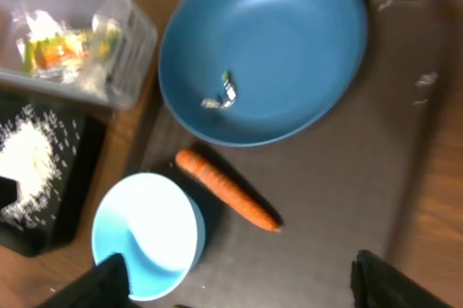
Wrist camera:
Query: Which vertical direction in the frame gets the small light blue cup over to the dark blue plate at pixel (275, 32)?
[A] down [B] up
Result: [B]
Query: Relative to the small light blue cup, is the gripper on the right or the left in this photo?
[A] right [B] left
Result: [A]
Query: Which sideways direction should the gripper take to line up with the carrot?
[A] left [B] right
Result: [A]
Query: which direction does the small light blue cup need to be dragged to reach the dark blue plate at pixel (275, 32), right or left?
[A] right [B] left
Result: [A]
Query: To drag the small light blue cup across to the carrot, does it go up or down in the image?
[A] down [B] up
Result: [B]
